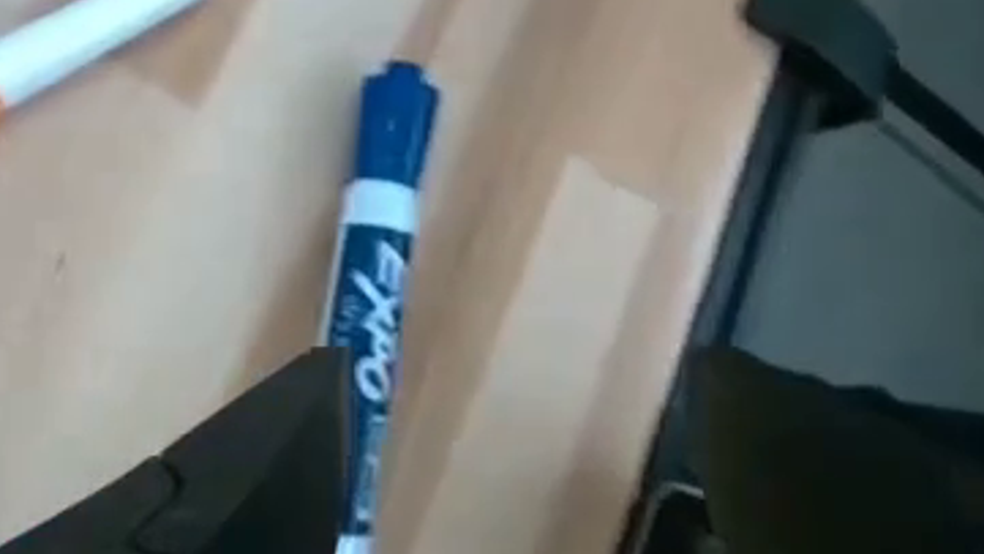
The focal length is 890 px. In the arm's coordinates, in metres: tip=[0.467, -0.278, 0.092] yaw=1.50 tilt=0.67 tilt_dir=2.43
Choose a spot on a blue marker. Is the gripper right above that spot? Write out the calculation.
Blue marker: pixel (374, 293)
Spot straight below the gripper: (310, 389)
Gap right in the image ≈ 0.009 m
Gap up in the image ≈ 0.020 m
Image right, in the arm's axes = (cos(yaw), sin(yaw)) = (cos(1.50), sin(1.50)) = (0.071, 0.997)
Image up, in the arm's axes = (-sin(yaw), cos(yaw)) = (-0.997, 0.071)
Move = gap right × image right + gap up × image up = 0.009 × (0.071, 0.997) + 0.020 × (-0.997, 0.071) = (-0.019, 0.010) m
Goal = tip + move = (0.467, -0.278) + (-0.019, 0.010) = (0.448, -0.268) m
Distance to move = √((-0.019)² + 0.010²) = 0.021 m
Lined up (within 0.02 m)? 0.021 ≥ 0.02, so no
